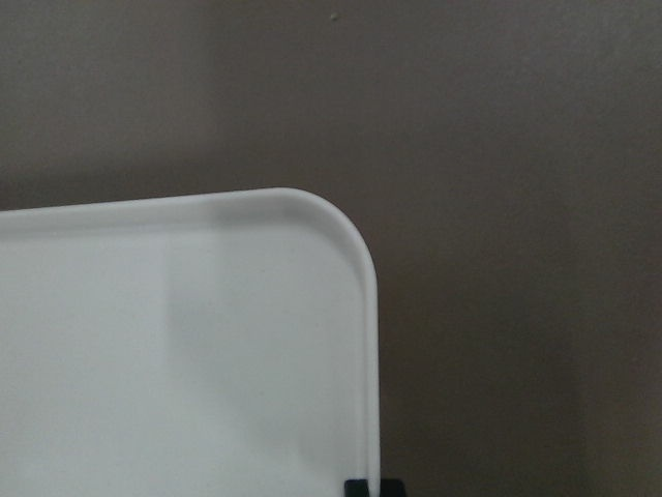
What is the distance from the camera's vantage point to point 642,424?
0.570ft

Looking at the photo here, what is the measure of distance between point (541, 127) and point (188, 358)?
161 mm

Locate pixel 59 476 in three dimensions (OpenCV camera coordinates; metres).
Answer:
(-0.106, 0.090, 0.186)

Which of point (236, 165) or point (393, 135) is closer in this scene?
point (393, 135)

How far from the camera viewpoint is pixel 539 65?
7.27 inches

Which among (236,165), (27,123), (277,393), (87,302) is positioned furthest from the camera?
(27,123)

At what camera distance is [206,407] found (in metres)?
0.177

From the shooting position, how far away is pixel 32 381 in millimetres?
193

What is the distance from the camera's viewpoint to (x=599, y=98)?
0.586ft

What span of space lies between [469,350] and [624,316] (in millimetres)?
57

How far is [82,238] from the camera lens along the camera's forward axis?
0.642 ft

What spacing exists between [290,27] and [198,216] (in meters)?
0.098

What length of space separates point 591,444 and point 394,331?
83 millimetres

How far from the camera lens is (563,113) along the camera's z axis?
182 mm

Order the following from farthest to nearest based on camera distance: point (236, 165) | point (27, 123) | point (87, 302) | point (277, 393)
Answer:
1. point (27, 123)
2. point (236, 165)
3. point (87, 302)
4. point (277, 393)

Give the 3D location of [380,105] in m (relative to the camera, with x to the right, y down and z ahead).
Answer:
(0.020, -0.060, 0.203)

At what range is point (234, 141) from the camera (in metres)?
0.224

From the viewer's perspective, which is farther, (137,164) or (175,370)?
(137,164)

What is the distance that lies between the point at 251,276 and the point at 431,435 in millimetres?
99

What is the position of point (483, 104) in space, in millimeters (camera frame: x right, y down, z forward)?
(60, -57, 191)

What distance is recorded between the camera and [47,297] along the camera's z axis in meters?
0.197

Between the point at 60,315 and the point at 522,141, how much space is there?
197mm
